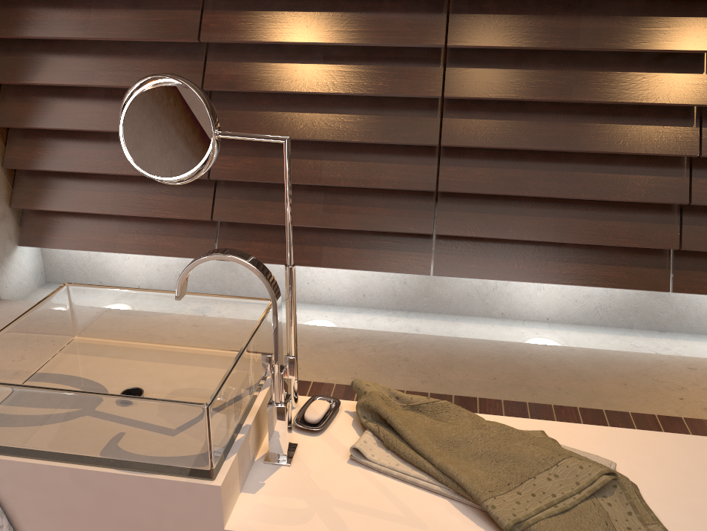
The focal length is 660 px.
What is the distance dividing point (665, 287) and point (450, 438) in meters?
2.01

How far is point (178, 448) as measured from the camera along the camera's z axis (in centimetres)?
91

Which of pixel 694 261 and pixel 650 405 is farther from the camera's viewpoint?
pixel 694 261

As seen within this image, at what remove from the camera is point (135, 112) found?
43.4 inches

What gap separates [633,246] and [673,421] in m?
0.75

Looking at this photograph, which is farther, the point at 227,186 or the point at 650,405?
the point at 227,186

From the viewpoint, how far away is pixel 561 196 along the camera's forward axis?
104 inches

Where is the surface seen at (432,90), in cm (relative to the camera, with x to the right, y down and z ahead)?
(31, -69, 257)

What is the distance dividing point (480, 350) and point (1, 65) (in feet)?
7.78

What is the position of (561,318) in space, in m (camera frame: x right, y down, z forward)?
(0.96, 0.24, 3.03)

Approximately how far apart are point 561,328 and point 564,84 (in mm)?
1096

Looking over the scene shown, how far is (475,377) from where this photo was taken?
8.08ft

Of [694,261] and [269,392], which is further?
[694,261]

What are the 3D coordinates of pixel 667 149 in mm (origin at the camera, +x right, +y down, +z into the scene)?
(1200, -443, 2522)

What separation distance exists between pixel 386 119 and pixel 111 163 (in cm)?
124

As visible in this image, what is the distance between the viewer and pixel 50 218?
123 inches

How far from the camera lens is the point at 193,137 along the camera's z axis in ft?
3.58

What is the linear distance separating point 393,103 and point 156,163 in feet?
5.68

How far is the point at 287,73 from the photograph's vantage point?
8.72ft

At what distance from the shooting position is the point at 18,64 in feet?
9.25

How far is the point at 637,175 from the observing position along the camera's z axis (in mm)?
2615

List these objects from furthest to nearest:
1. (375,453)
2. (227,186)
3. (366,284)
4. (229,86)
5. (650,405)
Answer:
(366,284) → (227,186) → (229,86) → (650,405) → (375,453)

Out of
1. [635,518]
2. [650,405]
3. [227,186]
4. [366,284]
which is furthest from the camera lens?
[366,284]
